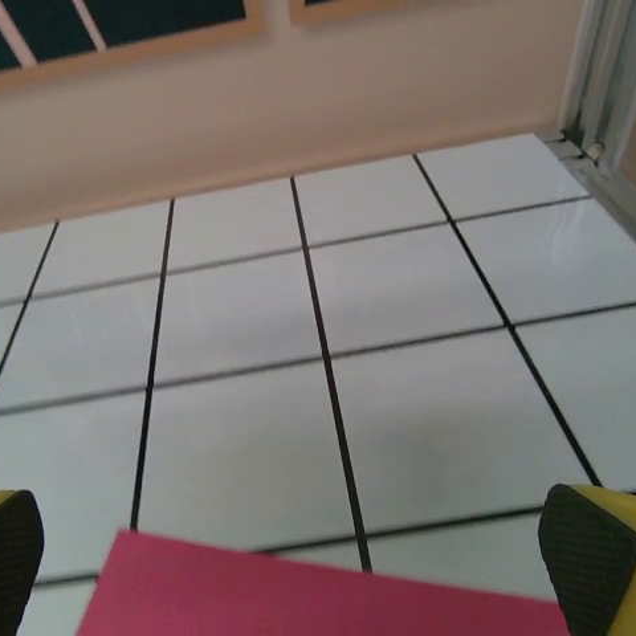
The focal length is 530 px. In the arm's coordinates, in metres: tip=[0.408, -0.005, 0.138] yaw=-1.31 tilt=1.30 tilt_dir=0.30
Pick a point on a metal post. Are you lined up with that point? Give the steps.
Metal post: pixel (610, 65)
Going straight down, the gripper lands: below the picture
Gap right in the picture ≈ 0.240 m
Gap up in the picture ≈ 0.373 m
Picture right, in the arm's axes = (cos(yaw), sin(yaw)) = (cos(-1.31), sin(-1.31)) = (0.258, -0.966)
Picture up, in the arm's axes = (-sin(yaw), cos(yaw)) = (0.966, 0.258)
Move = gap right × picture right + gap up × picture up = 0.240 × (0.258, -0.966) + 0.373 × (0.966, 0.258) = (0.422, -0.136) m
New position = tip + move = (0.408, -0.005) + (0.422, -0.136) = (0.830, -0.141) m
Length of the move = √(0.422² + (-0.136)²) = 0.443 m
Lined up (within 0.02 m)? 0.443 ≥ 0.02, so no
